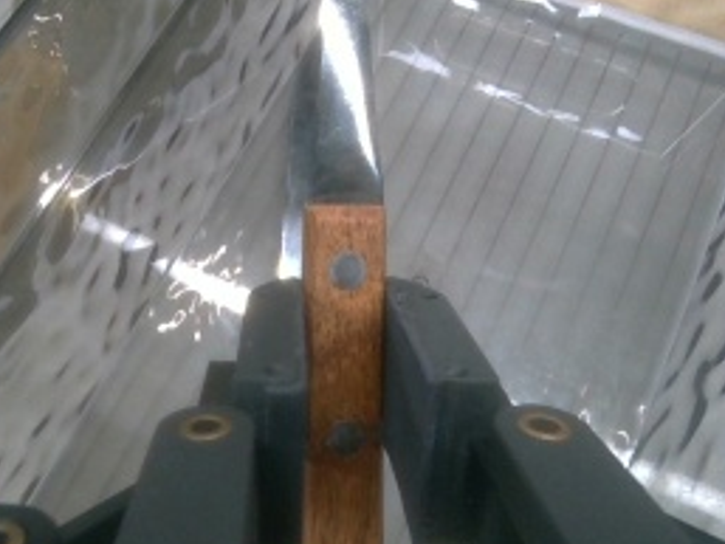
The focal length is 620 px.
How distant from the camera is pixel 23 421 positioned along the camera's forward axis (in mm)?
148

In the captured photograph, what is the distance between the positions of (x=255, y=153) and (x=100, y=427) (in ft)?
0.34

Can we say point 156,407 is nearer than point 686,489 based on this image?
No

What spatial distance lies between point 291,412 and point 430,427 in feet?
0.05

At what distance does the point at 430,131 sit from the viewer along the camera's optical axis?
0.717 feet

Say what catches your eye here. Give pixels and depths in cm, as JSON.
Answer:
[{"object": "knife", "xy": [339, 300], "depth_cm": 8.3}]

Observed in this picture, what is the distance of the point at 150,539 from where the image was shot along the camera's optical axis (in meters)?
0.05

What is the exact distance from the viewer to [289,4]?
0.646 ft

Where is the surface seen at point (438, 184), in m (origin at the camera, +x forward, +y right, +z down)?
(0.211, 0.025, -0.029)

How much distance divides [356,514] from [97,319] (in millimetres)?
108

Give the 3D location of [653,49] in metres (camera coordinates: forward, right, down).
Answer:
(0.233, 0.102, -0.079)

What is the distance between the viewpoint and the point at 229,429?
66mm

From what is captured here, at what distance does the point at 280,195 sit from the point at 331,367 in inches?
5.20

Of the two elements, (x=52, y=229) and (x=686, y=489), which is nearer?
(x=52, y=229)

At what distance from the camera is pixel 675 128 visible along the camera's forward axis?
8.77 inches

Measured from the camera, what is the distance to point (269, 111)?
215mm

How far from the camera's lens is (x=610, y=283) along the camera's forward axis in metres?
0.20

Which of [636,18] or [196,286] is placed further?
[636,18]
